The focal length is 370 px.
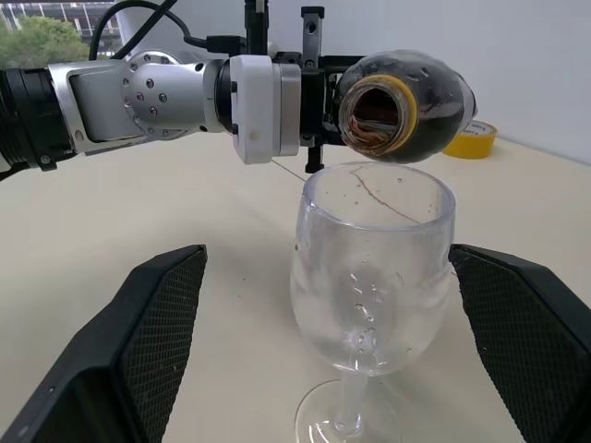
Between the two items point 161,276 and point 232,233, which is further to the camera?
point 232,233

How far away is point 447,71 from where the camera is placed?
6.68 inches

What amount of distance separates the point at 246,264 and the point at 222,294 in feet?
0.151

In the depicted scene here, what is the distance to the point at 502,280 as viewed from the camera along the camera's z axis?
0.259 feet

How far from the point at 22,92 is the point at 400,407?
32.0 cm

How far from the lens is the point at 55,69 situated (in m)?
0.235

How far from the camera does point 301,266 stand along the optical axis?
16.5cm

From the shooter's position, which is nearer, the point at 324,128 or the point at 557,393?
the point at 557,393

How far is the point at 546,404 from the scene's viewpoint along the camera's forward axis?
0.214 ft

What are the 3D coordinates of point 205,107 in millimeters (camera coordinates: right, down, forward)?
(-55, -75, 235)

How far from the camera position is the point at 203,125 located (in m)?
0.249

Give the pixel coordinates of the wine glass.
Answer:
(369,268)

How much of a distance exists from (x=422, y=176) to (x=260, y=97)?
0.300 ft

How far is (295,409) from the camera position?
245 millimetres

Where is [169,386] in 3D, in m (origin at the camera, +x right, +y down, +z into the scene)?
(-0.025, 0.033, 0.074)

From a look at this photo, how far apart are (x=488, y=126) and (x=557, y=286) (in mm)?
642

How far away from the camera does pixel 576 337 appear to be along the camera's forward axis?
0.060m

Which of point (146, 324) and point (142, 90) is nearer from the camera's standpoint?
point (146, 324)
